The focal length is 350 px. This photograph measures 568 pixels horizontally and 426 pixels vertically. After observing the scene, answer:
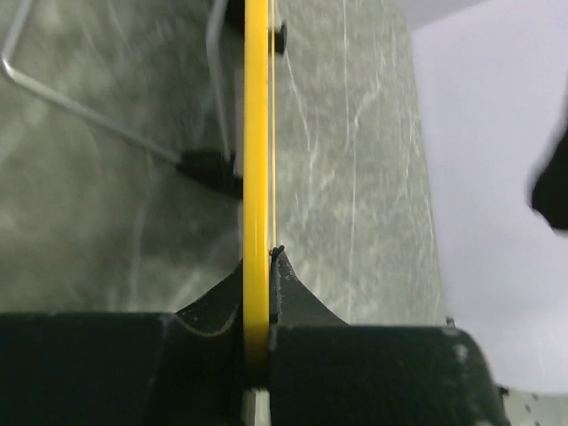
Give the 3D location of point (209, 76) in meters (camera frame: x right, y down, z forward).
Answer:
(-0.059, -0.111, 0.278)

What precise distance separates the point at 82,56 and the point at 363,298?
400 mm

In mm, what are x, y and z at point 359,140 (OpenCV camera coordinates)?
(111, -108, 501)

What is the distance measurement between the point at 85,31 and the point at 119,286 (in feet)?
0.495

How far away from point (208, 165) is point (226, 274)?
0.087 m

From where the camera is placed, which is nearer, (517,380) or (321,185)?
(321,185)

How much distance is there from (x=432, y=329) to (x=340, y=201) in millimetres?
407

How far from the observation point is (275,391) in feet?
0.097

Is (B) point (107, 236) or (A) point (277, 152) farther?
(A) point (277, 152)

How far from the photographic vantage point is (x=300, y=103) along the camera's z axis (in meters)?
0.383

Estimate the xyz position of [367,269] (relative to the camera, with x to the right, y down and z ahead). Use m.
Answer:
(0.118, 0.075, 0.481)

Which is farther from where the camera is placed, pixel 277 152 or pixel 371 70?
pixel 371 70

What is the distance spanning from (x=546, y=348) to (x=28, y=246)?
3.074 feet

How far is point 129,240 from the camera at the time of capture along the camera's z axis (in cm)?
21.1

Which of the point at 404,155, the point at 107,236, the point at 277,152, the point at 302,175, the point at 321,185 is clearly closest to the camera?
the point at 107,236

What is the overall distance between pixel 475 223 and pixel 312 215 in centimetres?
57.7

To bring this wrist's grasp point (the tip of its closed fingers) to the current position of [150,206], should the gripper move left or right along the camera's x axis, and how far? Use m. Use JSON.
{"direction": "left", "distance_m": 0.080}

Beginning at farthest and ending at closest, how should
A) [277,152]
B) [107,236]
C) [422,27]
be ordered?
[422,27] > [277,152] > [107,236]

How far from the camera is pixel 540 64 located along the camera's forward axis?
2.261 feet

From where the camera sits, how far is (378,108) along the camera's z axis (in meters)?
0.578

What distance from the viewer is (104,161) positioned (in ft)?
0.667

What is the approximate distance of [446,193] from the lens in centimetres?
81.8

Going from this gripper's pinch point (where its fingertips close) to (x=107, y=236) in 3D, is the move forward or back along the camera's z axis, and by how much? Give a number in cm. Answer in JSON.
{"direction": "forward", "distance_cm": 5.2}

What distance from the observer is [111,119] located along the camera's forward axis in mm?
209

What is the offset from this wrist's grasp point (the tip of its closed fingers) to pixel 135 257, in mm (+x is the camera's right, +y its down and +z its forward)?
(-85, 9, 64)

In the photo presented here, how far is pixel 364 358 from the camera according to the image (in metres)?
0.031

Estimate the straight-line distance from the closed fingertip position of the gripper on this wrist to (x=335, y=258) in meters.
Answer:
0.271
